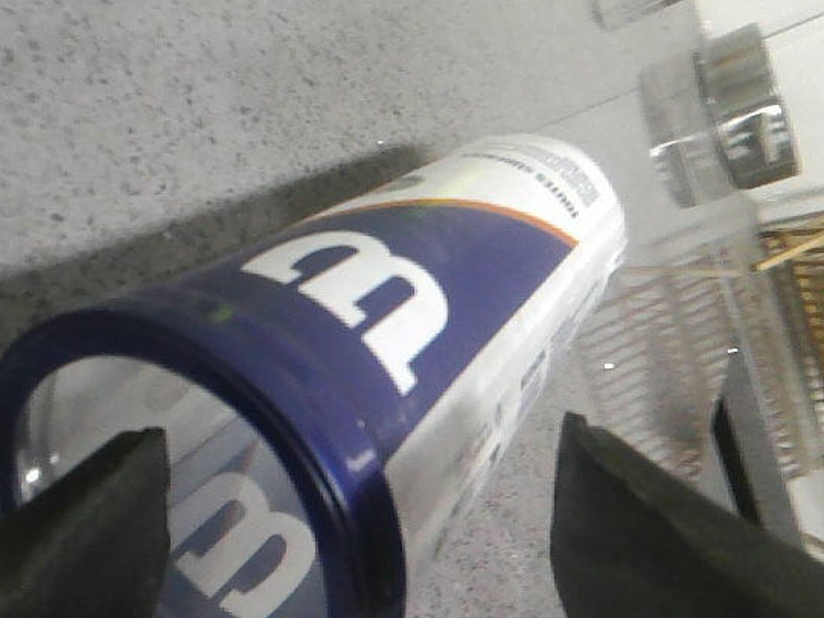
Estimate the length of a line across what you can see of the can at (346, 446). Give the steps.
Real size: about 6.5 cm
Endpoints: (261, 242), (406, 589)
Apparent size = sqrt((406 - 261)^2 + (589 - 242)^2) = 376 px
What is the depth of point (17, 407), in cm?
12.3
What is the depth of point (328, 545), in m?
0.10
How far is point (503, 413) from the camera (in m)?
0.14
